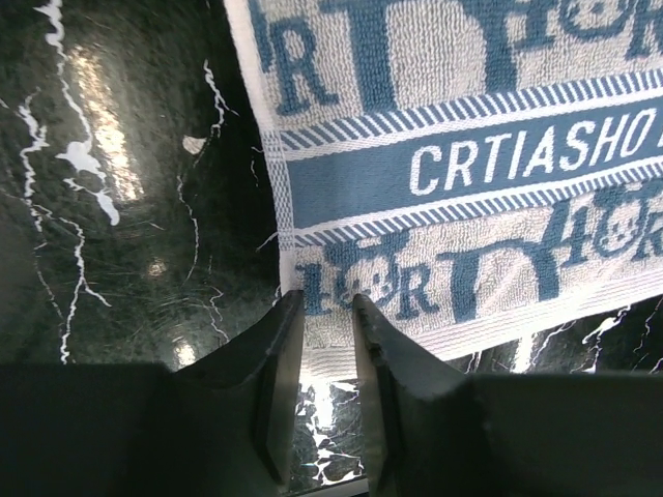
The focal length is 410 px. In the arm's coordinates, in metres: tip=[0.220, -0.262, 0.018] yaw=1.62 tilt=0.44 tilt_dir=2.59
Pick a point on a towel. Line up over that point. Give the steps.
Towel: at (463, 149)
Where the gripper would land: (327, 303)
Offset right in the image ≈ 0.044 m
Offset up in the image ≈ 0.056 m
Image right, in the arm's axes = (cos(yaw), sin(yaw)) = (cos(1.62), sin(1.62)) = (-0.049, 0.999)
Image up, in the arm's axes = (-sin(yaw), cos(yaw)) = (-0.999, -0.049)
Move = offset right × image right + offset up × image up = 0.044 × (-0.049, 0.999) + 0.056 × (-0.999, -0.049) = (-0.058, 0.041) m
New position = tip + move = (0.220, -0.262) + (-0.058, 0.041) = (0.162, -0.221) m
Length of the move = √((-0.058)² + 0.041²) = 0.071 m
Already lined up (within 0.02 m)? 0.071 ≥ 0.02, so no
